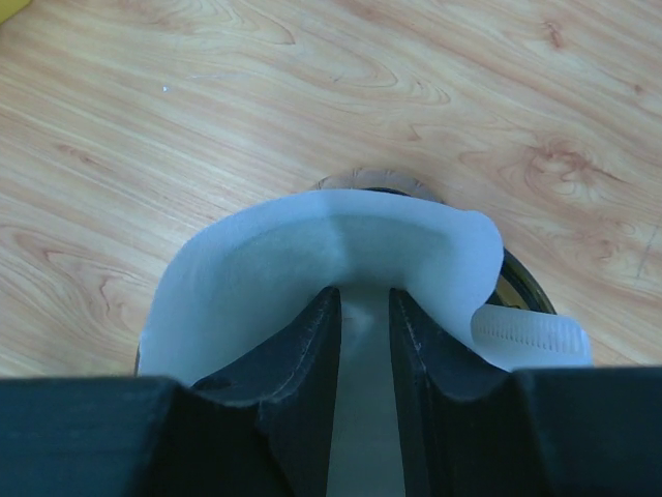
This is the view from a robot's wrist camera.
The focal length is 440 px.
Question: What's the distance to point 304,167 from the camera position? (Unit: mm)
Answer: Approximately 266 mm

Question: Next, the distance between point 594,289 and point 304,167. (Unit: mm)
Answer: Approximately 192 mm

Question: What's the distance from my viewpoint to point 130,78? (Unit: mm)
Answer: Approximately 268 mm

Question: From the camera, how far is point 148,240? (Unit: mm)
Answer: Approximately 288 mm

